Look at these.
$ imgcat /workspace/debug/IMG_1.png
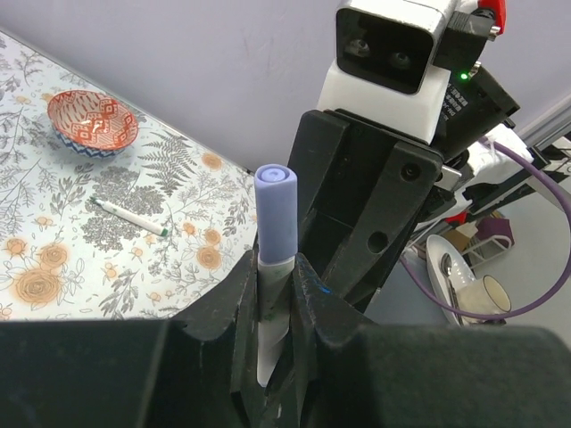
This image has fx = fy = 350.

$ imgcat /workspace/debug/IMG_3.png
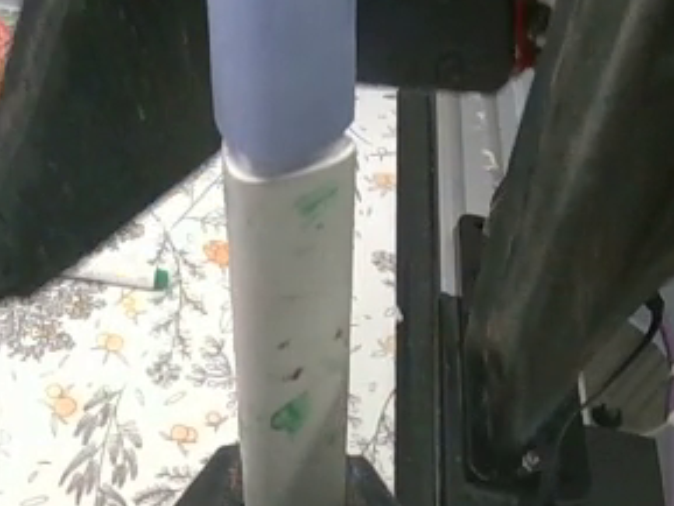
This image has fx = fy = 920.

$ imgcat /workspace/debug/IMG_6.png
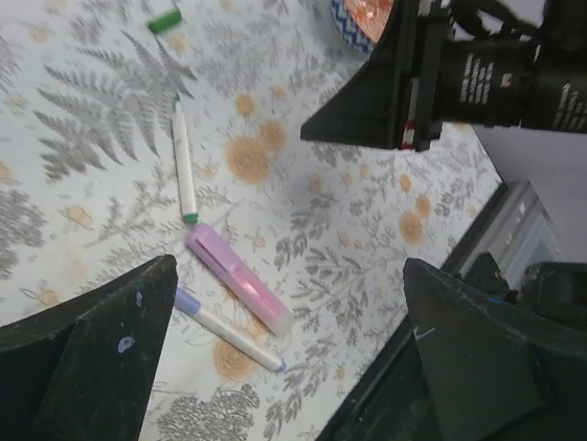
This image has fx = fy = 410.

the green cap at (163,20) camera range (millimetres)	355
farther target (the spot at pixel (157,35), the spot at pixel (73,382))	spot at pixel (157,35)
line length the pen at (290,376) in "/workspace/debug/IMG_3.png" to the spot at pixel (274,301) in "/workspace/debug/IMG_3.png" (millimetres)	9
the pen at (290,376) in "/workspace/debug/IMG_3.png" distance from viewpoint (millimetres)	90
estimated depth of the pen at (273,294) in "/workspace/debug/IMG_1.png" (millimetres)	121
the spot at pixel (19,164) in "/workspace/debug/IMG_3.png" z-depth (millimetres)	112
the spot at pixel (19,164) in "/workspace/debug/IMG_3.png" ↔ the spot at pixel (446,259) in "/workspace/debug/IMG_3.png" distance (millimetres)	495
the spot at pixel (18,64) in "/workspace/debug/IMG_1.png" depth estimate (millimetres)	553
